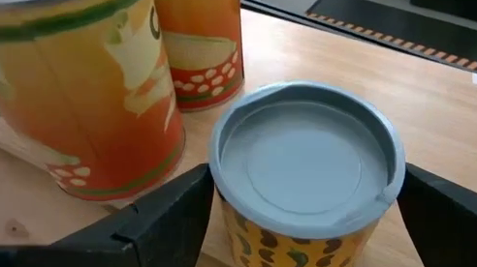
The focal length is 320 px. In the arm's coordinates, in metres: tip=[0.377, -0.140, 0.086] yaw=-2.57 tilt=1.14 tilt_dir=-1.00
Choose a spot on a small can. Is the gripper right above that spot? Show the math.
Small can: pixel (303, 163)
Where the gripper would land: (310, 183)
Error right in the picture ≈ -0.003 m
Error up in the picture ≈ 0.002 m
Picture right, in the arm's axes = (cos(yaw), sin(yaw)) = (cos(-2.57), sin(-2.57)) = (-0.841, -0.541)
Picture up, in the arm's axes = (-sin(yaw), cos(yaw)) = (0.541, -0.841)
Move = error right × picture right + error up × picture up = -0.003 × (-0.841, -0.541) + 0.002 × (0.541, -0.841) = (0.004, 0.000) m
Target = tip + move = (0.377, -0.140) + (0.004, 0.000) = (0.381, -0.140) m
Length of the move = √(0.004² + 0.000²) = 0.004 m
Lined up (within 0.02 m)? 0.004 < 0.02, so yes
